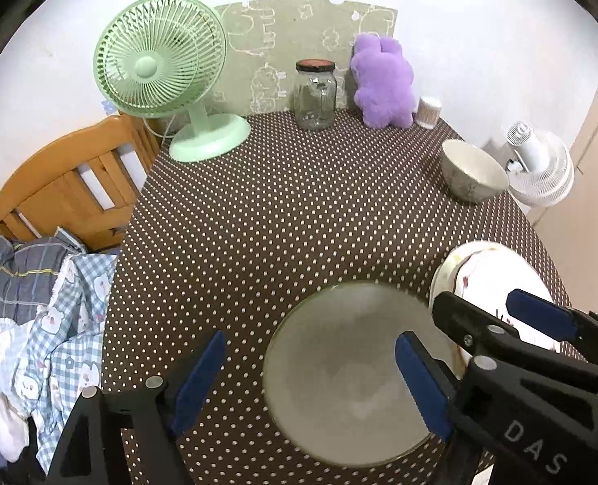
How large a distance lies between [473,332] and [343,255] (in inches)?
8.55

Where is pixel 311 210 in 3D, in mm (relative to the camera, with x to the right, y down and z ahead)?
(16, -42, 333)

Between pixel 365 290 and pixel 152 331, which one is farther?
pixel 152 331

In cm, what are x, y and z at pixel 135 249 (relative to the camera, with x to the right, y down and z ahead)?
(-23.4, 0.5, 30.4)

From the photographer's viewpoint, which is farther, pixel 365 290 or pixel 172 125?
pixel 172 125

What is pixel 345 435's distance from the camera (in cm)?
11.6

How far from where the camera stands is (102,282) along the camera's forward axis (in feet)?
1.889

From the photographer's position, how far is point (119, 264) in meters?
0.289

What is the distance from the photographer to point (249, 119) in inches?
20.15

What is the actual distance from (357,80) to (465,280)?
0.445 meters

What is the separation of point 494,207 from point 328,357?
0.407m

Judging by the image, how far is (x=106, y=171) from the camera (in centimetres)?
51.4

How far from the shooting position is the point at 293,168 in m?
0.392

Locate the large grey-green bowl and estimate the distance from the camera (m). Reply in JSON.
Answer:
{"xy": [347, 374], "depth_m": 0.143}

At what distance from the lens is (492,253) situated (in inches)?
8.85

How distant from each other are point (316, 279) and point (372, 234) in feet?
0.315

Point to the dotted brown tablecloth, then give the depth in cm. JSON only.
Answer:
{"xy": [307, 207], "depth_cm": 33.7}

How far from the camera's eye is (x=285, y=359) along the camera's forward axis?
14.9 cm
